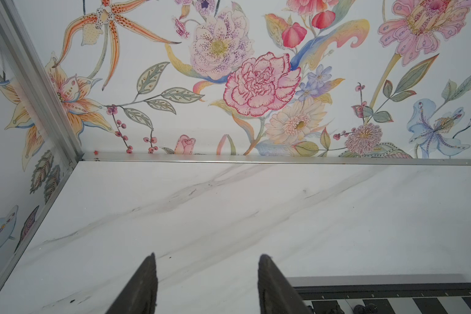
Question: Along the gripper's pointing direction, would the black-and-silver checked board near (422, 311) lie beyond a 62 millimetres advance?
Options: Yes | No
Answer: Yes

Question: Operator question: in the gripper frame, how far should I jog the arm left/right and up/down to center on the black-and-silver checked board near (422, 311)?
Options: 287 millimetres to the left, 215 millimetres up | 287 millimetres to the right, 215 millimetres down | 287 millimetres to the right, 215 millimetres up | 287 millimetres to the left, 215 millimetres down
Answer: 287 millimetres to the right, 215 millimetres down

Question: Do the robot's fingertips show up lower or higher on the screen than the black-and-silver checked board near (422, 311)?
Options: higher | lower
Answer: higher

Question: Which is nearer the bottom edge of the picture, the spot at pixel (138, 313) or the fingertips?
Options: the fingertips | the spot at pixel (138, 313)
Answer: the spot at pixel (138, 313)

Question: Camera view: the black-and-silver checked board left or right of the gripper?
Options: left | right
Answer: right

